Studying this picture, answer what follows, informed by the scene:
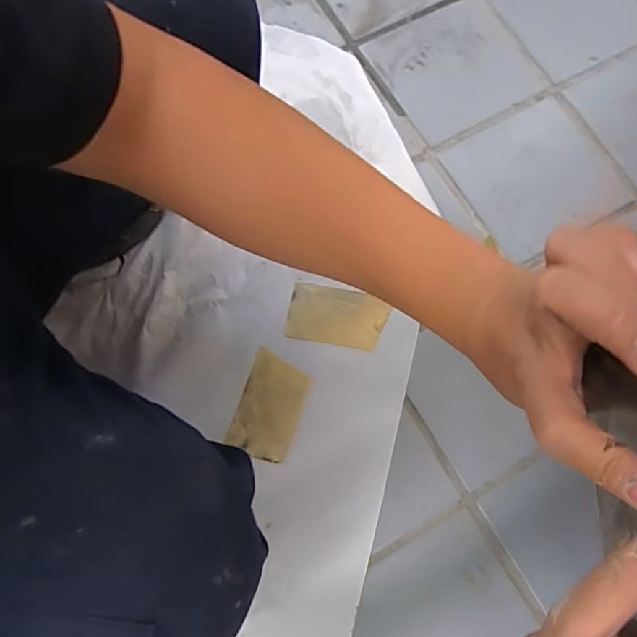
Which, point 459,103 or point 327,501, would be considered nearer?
point 327,501

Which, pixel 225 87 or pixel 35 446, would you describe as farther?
pixel 225 87

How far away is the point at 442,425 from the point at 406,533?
0.14 meters

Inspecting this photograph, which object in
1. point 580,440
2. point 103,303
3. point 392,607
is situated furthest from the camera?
point 103,303

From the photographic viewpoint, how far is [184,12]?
36.3 cm

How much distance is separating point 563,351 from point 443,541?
0.41 metres

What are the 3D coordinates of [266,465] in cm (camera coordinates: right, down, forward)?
(-5.7, 17.5, 57.9)

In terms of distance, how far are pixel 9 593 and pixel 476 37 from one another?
83.7 cm

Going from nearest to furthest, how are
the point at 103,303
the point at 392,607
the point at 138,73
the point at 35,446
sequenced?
the point at 35,446
the point at 138,73
the point at 392,607
the point at 103,303

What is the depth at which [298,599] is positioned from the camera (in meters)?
0.51

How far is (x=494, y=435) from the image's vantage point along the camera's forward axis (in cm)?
55.6

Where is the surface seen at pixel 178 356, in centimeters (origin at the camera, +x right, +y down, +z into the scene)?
(-15.9, 5.2, 62.9)

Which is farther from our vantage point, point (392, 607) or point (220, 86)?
point (392, 607)

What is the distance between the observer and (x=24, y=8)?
23.9cm

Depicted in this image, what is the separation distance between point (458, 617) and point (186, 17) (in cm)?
56.6

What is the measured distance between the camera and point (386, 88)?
75.2cm

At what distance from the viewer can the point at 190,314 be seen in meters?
0.65

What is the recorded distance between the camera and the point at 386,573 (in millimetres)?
520

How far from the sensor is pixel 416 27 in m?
0.77

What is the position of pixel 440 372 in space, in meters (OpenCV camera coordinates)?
(0.157, 0.070, 0.604)

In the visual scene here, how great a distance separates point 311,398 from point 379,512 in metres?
0.16

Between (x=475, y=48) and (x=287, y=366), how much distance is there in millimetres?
542

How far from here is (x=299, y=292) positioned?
2.144ft
